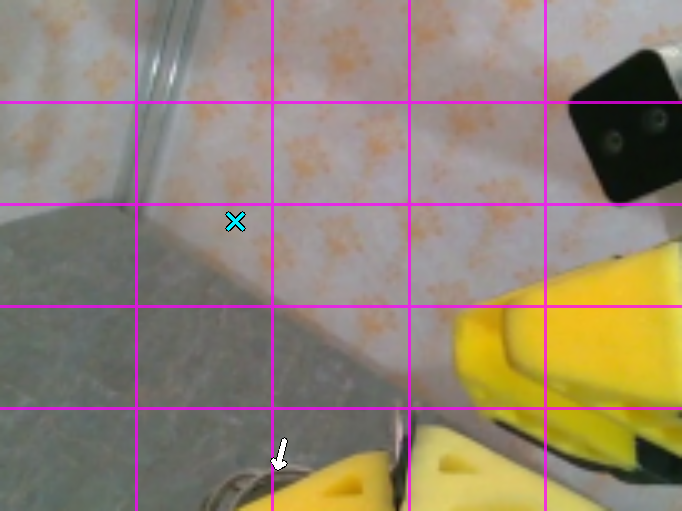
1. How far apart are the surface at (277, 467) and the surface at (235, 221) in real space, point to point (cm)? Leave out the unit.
33.2
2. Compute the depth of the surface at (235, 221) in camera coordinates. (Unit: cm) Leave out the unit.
80.3
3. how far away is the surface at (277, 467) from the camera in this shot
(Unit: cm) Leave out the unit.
55.9
